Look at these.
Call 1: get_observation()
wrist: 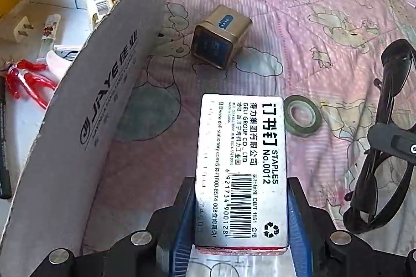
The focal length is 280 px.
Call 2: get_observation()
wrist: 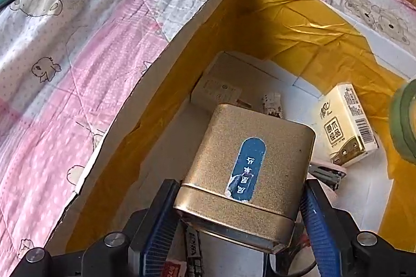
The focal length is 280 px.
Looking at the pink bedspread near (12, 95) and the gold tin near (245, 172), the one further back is the pink bedspread.
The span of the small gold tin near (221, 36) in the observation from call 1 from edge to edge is 50 millimeters.
